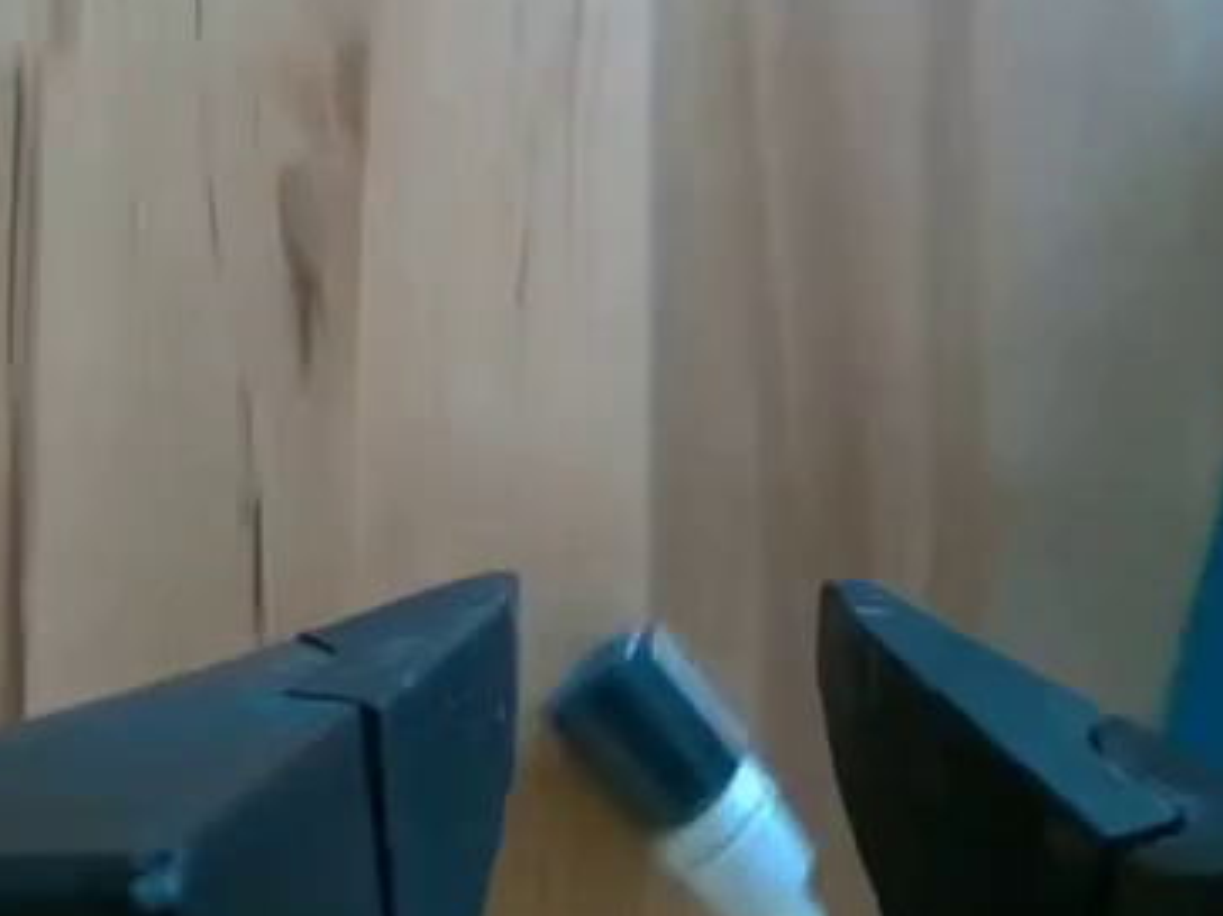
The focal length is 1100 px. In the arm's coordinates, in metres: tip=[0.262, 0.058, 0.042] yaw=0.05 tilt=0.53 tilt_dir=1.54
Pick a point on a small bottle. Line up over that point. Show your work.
Small bottle: at (685, 786)
Where the gripper would land: (632, 619)
Error right in the picture ≈ 0.006 m
Error up in the picture ≈ -0.023 m
Picture right, in the arm's axes = (cos(yaw), sin(yaw)) = (cos(0.05), sin(0.05)) = (0.999, 0.050)
Picture up, in the arm's axes = (-sin(yaw), cos(yaw)) = (-0.050, 0.999)
Move = error right · picture right + error up · picture up = 0.006 · (0.999, 0.050) + (-0.023) · (-0.050, 0.999) = (0.007, -0.023) m
New position = tip + move = (0.262, 0.058) + (0.007, -0.023) = (0.269, 0.035) m
Length of the move = √(0.007² + (-0.023)²) = 0.024 m
Lined up before moving (within 0.02 m)? 0.024 ≥ 0.02, so no
